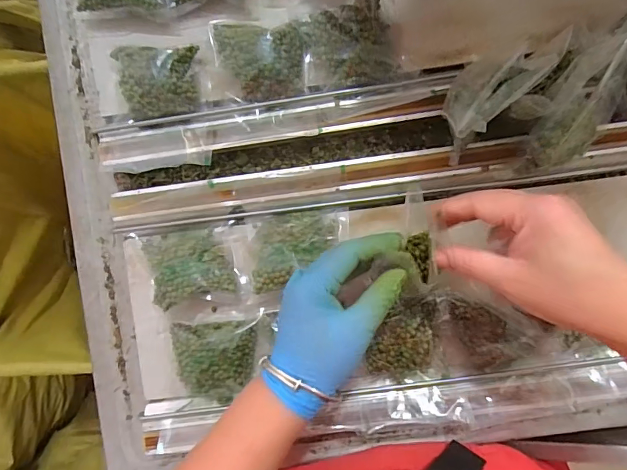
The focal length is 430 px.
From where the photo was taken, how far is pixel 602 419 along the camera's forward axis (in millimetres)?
429

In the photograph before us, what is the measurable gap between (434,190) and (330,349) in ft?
0.755

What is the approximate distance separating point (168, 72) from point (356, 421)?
0.371 m

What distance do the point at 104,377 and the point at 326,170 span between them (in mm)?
320

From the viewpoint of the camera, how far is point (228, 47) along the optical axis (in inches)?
15.70

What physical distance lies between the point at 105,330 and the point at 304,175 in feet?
0.879

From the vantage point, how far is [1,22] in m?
1.003

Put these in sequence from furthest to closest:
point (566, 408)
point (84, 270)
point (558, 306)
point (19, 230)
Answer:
point (19, 230), point (84, 270), point (566, 408), point (558, 306)

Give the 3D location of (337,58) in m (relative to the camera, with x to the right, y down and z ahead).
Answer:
(0.022, -0.162, 0.393)

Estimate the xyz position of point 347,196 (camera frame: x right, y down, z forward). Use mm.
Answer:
(33, -37, 417)

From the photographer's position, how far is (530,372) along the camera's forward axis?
40.8cm

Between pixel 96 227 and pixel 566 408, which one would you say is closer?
pixel 566 408

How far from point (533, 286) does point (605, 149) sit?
0.724ft

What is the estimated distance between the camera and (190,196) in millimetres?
412

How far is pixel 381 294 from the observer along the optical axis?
1.025 ft

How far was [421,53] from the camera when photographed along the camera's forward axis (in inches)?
17.20

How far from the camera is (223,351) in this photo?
40.4cm

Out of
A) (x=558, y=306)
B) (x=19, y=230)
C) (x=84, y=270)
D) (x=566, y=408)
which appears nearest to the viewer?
(x=558, y=306)

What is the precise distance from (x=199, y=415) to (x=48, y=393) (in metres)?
0.808

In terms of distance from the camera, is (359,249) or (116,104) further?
(116,104)

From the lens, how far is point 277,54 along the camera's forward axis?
398mm

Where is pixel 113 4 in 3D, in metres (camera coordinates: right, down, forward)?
(-0.190, -0.219, 0.407)

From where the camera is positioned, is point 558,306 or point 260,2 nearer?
point 558,306
